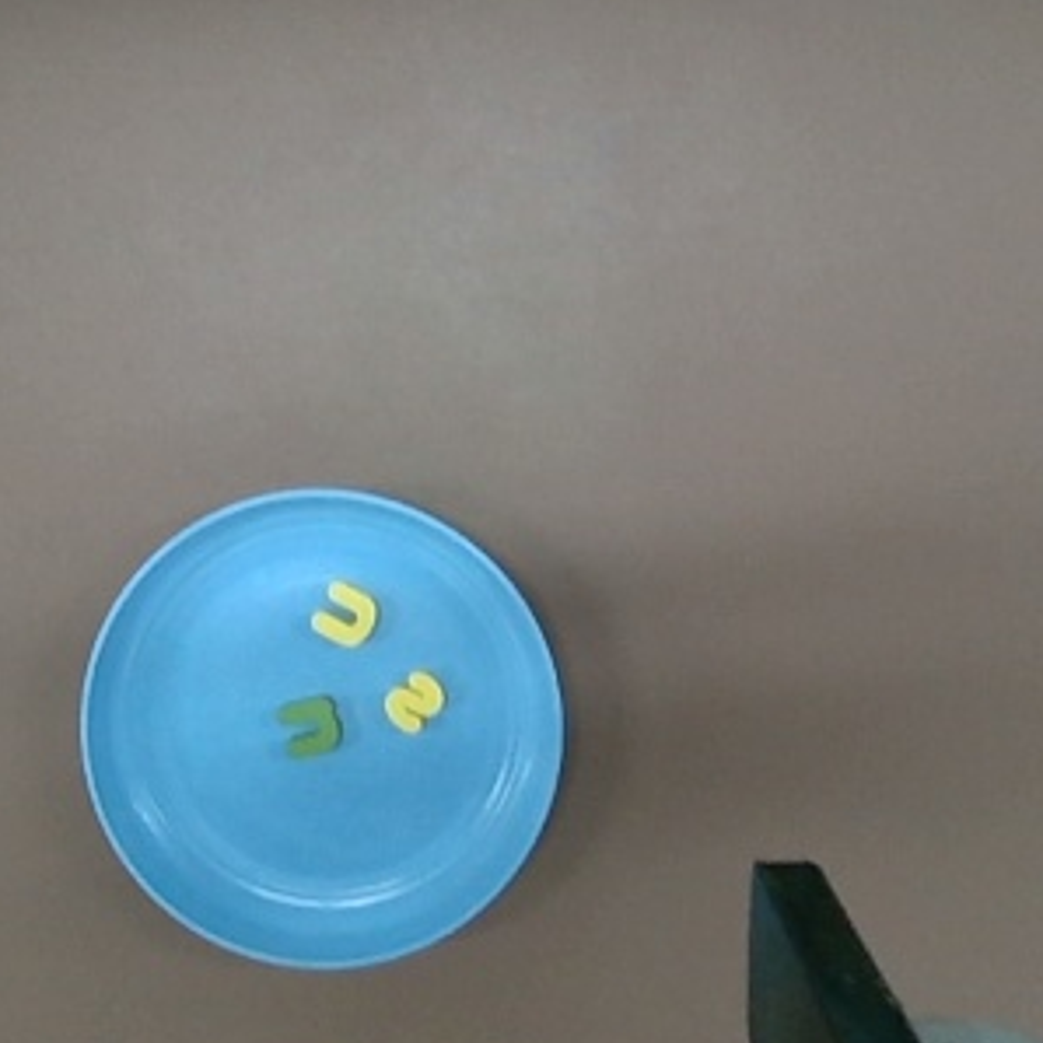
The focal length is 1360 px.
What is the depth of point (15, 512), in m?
0.583
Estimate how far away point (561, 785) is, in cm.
57.7
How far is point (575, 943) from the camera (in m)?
0.578
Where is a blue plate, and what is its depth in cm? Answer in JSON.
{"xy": [327, 789], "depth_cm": 57.0}
